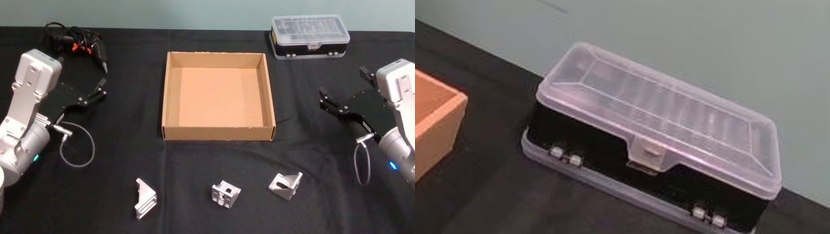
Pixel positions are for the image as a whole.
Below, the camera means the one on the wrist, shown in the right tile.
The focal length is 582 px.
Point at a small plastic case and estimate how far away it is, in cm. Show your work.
Pixel: (655, 137)
Edge pixels: (536, 91), (777, 193)
Apparent size = sqrt((777 - 536)^2 + (193 - 91)^2) = 262 px
Physical size: about 15.3 cm
Depth = focal length * physical size / apparent size = 582 * 15.3 / 262 = 34.0 cm
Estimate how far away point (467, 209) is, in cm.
31.3
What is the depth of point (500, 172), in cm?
34.9
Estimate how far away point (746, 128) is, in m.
0.390
